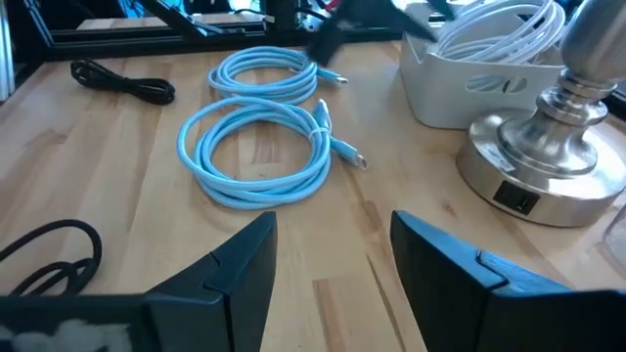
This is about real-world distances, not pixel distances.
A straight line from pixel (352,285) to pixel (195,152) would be 0.189 metres long.
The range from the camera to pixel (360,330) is 0.196 metres.
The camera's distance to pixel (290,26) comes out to 0.512 metres.
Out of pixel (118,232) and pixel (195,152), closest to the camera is pixel (118,232).
